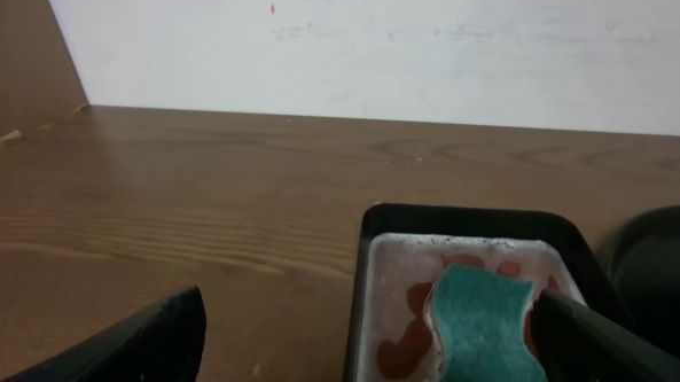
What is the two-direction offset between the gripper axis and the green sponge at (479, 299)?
7.7 centimetres to the right / 11.9 centimetres down
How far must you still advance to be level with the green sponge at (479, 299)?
12.4 centimetres
